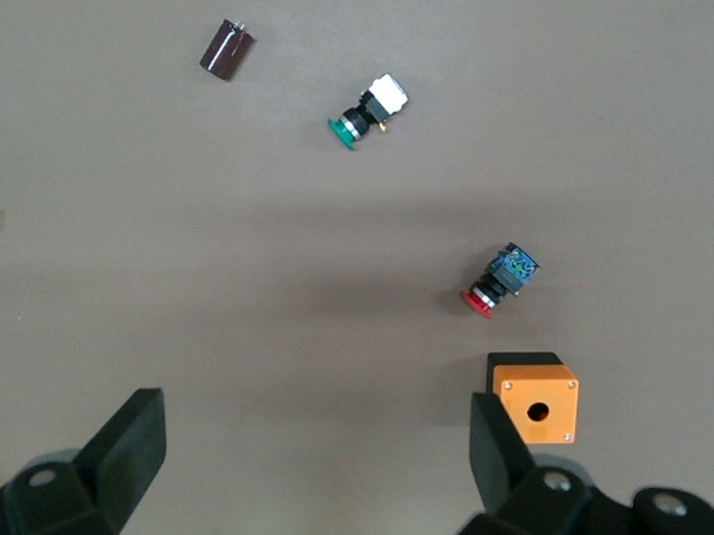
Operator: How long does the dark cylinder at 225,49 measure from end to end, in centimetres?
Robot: 5.3
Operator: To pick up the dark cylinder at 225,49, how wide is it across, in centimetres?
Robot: 3.2
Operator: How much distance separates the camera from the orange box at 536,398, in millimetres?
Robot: 517
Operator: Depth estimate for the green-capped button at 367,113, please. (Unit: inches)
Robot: 20.0
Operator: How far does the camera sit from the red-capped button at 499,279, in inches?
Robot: 21.1
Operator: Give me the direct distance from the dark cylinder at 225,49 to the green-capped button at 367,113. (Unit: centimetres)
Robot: 14.9
